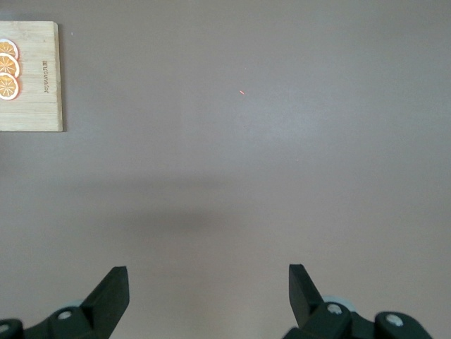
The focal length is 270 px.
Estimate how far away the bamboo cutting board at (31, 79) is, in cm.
57.7
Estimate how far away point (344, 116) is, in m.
0.602
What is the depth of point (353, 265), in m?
0.636
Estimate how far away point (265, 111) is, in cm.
60.7
